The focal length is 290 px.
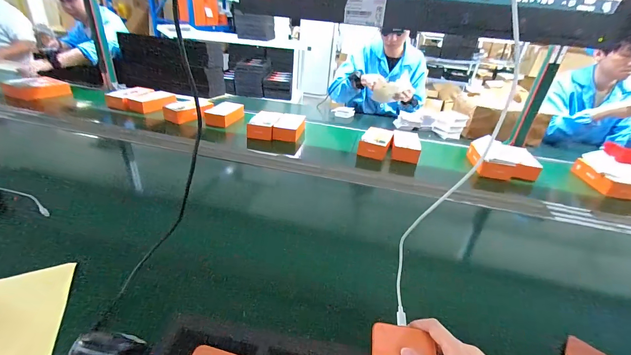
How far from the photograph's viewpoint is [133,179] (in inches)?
64.92

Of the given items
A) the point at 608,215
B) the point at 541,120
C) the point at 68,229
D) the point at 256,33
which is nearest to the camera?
the point at 68,229

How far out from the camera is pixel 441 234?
1508 mm

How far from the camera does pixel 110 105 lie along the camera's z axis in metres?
1.243

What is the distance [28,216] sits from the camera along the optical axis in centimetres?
66.1

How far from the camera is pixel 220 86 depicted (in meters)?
1.629

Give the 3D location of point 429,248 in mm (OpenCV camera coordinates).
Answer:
(612, 380, 1538)

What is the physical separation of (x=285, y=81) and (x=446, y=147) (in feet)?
4.747

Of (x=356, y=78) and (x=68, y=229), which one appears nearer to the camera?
(x=68, y=229)

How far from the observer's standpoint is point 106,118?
5.208ft

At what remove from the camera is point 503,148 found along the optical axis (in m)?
1.071

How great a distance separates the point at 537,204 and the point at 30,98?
206.5cm

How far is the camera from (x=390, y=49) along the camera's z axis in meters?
1.422

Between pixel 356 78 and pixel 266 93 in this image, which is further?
pixel 266 93

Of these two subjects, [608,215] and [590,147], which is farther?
[590,147]

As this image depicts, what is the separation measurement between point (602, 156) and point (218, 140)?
1452 mm

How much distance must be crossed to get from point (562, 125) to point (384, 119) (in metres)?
0.810

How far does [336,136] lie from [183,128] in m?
0.828

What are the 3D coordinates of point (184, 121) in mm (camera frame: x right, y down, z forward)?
(-531, -227, 1158)

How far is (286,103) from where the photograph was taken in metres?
2.289

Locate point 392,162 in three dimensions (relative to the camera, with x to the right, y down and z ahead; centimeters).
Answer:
(29.1, -5.6, 107.8)

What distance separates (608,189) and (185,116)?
1.533 meters

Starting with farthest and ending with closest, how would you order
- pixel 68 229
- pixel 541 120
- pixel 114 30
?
pixel 114 30 > pixel 541 120 > pixel 68 229
